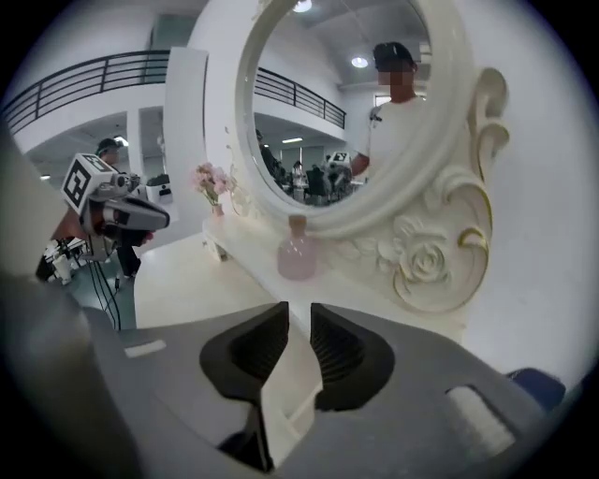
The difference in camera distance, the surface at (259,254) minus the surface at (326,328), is 0.222 m.
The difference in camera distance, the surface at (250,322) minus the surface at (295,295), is -0.144 m.
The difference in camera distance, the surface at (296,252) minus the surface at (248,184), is -0.135 m.
